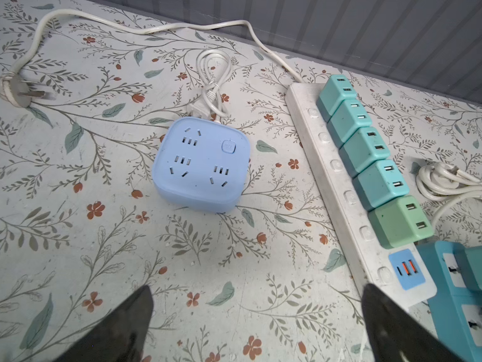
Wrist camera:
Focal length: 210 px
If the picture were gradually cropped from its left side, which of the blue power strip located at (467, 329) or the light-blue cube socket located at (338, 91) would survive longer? the blue power strip
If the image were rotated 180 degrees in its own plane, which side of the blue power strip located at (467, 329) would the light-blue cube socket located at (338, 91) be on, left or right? right
